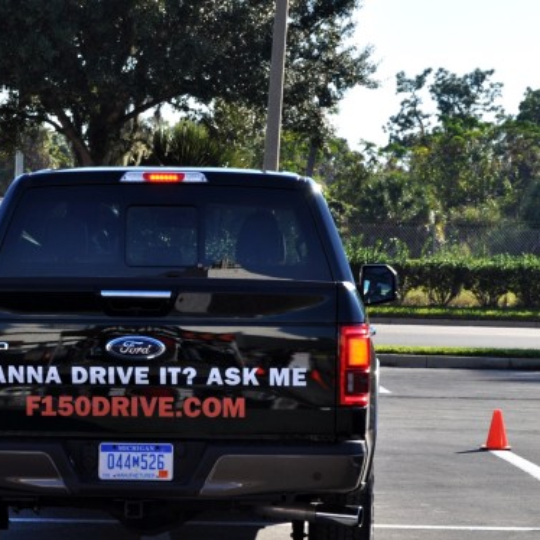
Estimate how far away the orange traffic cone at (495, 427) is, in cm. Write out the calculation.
Opposite edges: (500, 409), (488, 450)
Real size ≈ 36.6 cm
Apparent size = √((500 - 488)² + (450 - 409)²) = 43 px
Focal length ≈ 1550 px
Distance = focal length · real size / apparent size = 1550 · 36.6 / 43 = 1319.3 cm
